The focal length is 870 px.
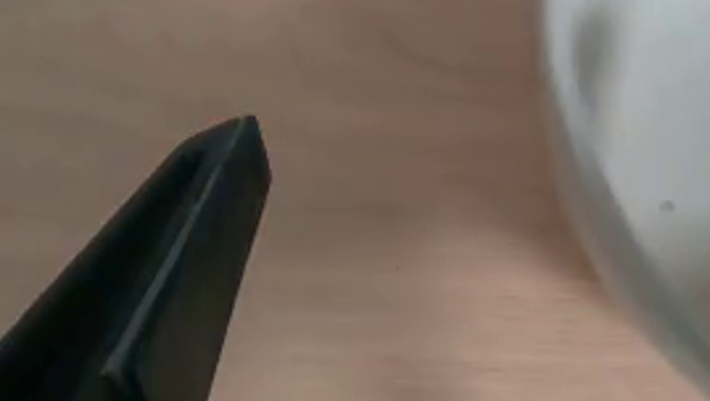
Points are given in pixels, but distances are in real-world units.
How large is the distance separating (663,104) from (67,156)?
11.5 cm

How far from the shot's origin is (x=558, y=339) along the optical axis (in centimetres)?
15.7

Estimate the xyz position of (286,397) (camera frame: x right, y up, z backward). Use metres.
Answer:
(-0.011, -0.034, -0.154)

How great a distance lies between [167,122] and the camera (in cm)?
16.7

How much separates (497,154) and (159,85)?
6.5cm

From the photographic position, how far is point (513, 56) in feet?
0.572

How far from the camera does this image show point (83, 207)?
162mm

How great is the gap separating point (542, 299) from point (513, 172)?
0.026m

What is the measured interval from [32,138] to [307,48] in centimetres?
5.1

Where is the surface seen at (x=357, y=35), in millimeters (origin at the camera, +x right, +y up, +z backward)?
(1, 33, -174)

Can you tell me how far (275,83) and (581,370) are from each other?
0.261 ft

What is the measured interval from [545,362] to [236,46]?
0.084m

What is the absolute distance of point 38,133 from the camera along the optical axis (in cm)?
16.6

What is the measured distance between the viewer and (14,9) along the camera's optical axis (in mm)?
173

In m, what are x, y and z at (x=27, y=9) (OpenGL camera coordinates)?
(-0.059, 0.036, -0.173)

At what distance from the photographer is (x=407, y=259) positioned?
161mm

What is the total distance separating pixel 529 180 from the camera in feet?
0.546

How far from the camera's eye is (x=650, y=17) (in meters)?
0.175
